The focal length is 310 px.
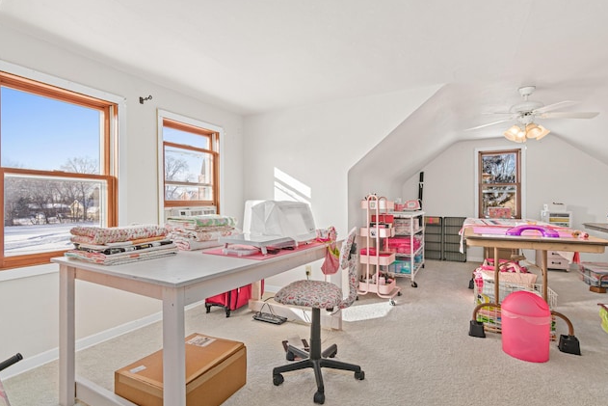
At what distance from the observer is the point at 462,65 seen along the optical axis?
106 inches

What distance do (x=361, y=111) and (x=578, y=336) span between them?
2930 mm

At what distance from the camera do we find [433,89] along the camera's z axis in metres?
3.24

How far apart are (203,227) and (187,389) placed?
0.98 meters

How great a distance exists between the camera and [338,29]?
6.97ft

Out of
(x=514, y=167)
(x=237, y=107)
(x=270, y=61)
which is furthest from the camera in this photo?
(x=514, y=167)

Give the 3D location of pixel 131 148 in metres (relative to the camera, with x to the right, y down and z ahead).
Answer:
(-1.61, -0.51, 2.92)

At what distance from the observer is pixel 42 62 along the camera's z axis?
7.57 ft

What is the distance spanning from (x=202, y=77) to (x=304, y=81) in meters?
0.97

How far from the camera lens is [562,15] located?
195 cm

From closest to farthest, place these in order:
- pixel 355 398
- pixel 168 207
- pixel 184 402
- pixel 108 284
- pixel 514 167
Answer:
pixel 184 402 < pixel 108 284 < pixel 355 398 < pixel 168 207 < pixel 514 167

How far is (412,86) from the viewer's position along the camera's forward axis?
3262 mm

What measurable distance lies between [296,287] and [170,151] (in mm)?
2255

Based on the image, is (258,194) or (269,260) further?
(258,194)

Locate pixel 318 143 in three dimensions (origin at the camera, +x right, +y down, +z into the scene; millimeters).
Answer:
(181, -743, 3874)

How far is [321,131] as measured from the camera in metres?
3.86

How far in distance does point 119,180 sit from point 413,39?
2.72m

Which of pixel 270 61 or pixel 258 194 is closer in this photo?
pixel 270 61

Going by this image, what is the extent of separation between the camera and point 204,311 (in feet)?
11.0

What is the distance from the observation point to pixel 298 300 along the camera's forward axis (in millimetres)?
1922

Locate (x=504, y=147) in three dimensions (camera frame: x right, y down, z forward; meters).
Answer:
(3.68, -1.03, 5.72)

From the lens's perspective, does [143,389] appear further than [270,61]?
No

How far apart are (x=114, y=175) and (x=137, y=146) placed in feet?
1.17
